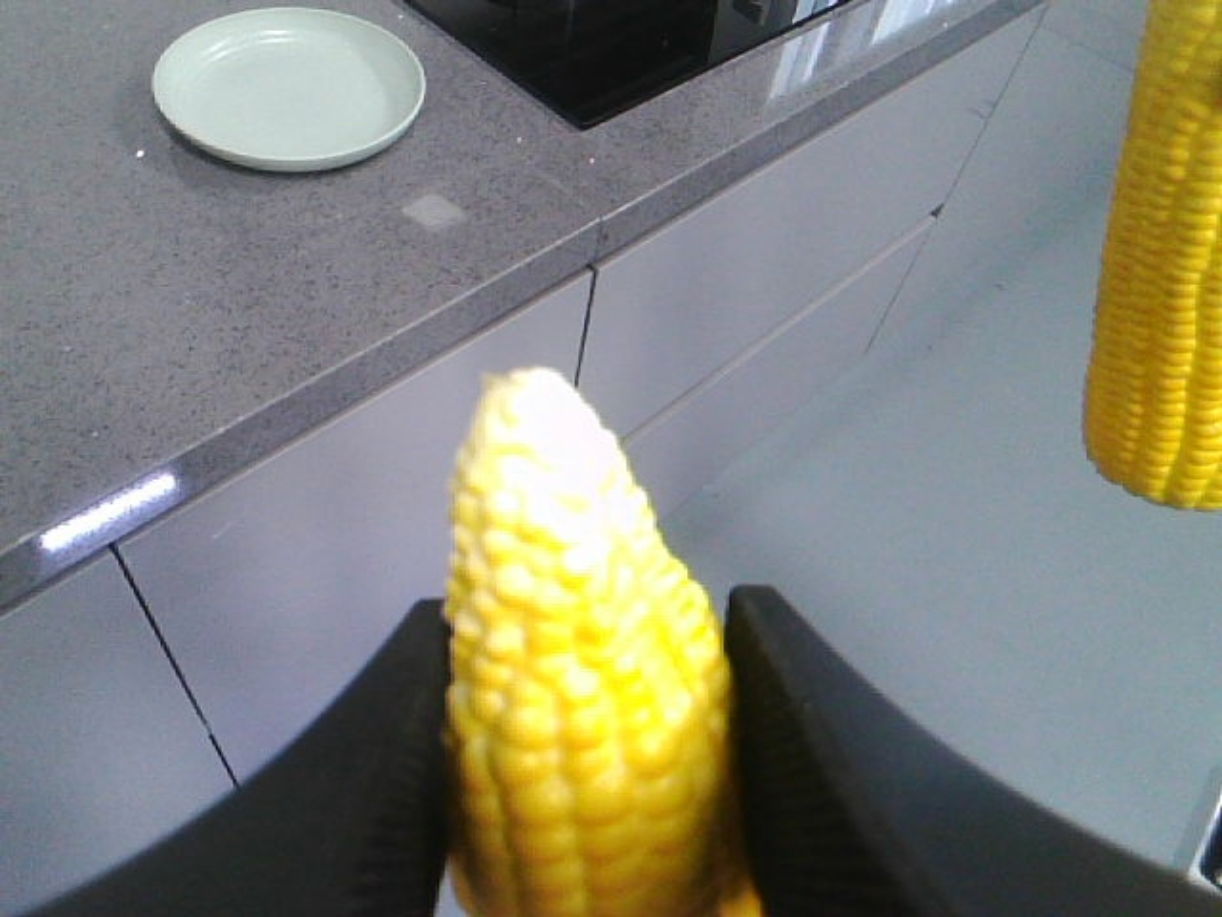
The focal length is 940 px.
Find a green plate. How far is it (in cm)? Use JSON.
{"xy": [293, 86], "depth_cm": 76.9}
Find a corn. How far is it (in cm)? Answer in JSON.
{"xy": [583, 669], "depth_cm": 9.9}
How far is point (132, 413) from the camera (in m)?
0.568
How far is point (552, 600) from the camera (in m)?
0.099
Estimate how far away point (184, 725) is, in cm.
85.0
